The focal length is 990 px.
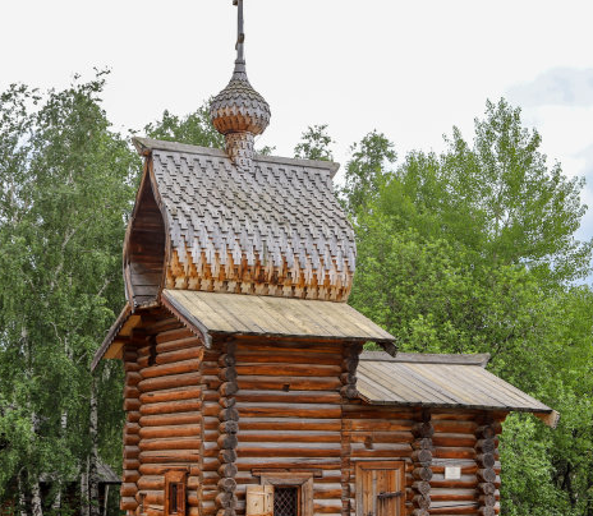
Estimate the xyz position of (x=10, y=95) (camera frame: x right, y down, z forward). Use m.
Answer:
(-7.86, -4.48, 27.14)

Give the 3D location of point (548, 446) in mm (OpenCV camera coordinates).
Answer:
(7673, 5735, 30251)

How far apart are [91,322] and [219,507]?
11.4 meters

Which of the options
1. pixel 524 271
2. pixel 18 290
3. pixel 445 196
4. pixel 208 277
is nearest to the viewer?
pixel 208 277

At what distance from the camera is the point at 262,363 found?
53.4ft

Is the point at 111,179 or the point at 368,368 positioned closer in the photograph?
the point at 368,368

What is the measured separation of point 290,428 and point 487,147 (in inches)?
907

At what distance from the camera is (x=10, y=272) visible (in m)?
24.3

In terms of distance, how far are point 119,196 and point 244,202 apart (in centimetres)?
1048

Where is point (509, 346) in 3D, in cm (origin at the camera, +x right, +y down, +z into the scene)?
(660, 276, 3093)

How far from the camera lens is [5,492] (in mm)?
25360

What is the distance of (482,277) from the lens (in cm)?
3395

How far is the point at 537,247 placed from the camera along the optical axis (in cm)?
3569

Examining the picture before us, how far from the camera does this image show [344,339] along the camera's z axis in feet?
53.5

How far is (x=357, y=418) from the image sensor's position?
1711cm

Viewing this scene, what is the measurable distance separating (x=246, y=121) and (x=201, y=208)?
2401 millimetres

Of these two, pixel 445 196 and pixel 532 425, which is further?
pixel 445 196

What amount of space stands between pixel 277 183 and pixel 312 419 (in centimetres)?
481

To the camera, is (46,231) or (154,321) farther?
(46,231)

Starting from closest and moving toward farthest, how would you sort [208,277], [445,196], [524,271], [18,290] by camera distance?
[208,277] → [18,290] → [524,271] → [445,196]

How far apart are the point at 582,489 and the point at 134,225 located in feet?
84.5

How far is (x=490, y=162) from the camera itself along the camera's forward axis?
36.7 meters

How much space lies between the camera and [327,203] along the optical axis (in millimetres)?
18822
